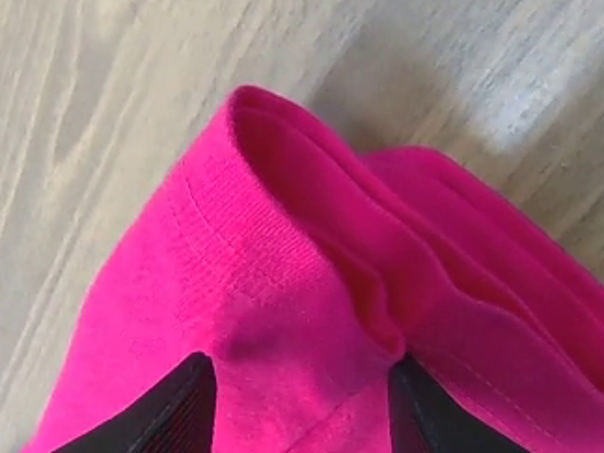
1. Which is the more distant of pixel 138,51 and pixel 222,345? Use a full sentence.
Comparing pixel 138,51 with pixel 222,345, the object at greater depth is pixel 138,51.
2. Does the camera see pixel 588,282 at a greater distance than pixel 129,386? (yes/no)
No
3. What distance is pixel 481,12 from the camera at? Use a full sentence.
The distance between the lens and pixel 481,12 is 14.7 centimetres.
